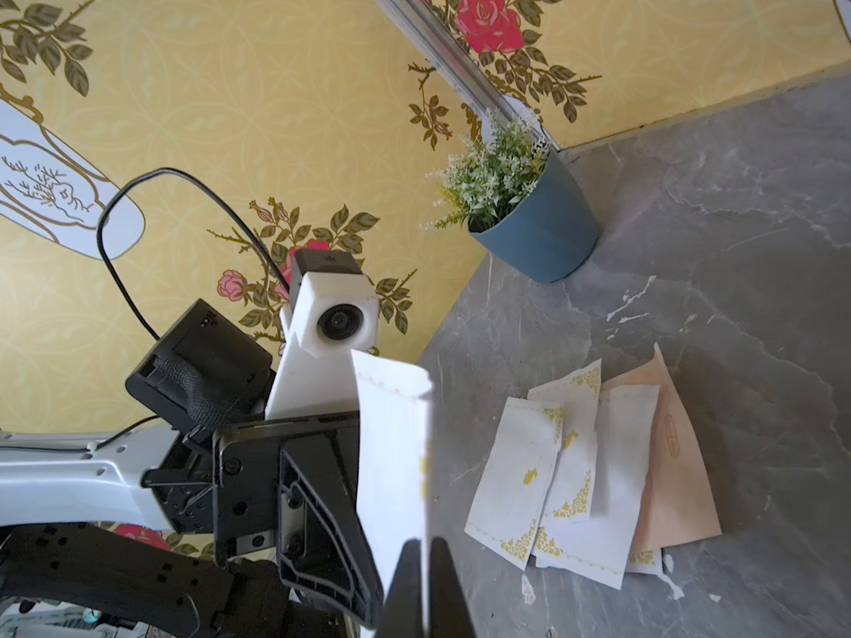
> To withdraw sideways from the potted plant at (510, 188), should the gripper move to the left or to the right? Format: JSON
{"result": "left"}
> With this view, which vertical direction should the gripper go to avoid bumping into the potted plant? Format: JSON
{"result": "down"}
